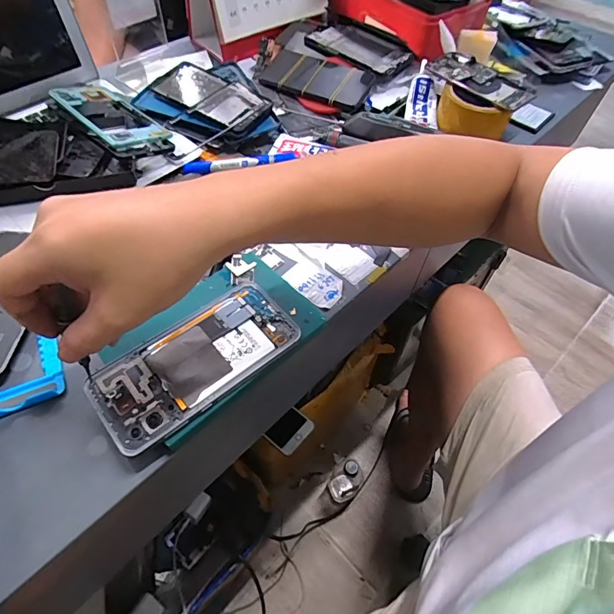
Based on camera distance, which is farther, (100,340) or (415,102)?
(415,102)

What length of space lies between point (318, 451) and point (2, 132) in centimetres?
88.3

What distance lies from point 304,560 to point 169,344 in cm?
76.4

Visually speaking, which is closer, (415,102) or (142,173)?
(142,173)

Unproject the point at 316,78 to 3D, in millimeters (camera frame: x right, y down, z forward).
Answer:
(14, -345, 626)

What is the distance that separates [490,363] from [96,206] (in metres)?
0.60

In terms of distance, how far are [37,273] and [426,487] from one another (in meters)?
0.94

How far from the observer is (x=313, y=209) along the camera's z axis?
0.26 m

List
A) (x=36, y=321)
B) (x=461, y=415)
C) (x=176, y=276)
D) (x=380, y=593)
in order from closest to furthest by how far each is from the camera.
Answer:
(x=176, y=276) < (x=36, y=321) < (x=461, y=415) < (x=380, y=593)

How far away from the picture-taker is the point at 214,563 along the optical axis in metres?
0.68

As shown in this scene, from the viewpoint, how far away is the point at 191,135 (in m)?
0.52

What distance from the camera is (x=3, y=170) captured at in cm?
42.9

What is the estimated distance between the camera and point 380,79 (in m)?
0.58

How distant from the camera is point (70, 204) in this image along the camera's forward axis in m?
0.22

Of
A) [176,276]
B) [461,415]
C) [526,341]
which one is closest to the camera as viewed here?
[176,276]

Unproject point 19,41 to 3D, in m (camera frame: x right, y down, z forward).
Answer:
(-0.657, -0.607, 0.951)

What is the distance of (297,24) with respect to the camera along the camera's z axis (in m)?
0.66

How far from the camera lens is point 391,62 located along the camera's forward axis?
0.58 m

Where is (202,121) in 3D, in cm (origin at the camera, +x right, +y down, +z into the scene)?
(-13.1, -23.3, 52.3)

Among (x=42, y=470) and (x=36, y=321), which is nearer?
(x=36, y=321)

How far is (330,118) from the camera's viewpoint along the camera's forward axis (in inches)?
21.90

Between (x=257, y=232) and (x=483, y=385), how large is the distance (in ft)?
1.55

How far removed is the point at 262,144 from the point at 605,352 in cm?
115.3
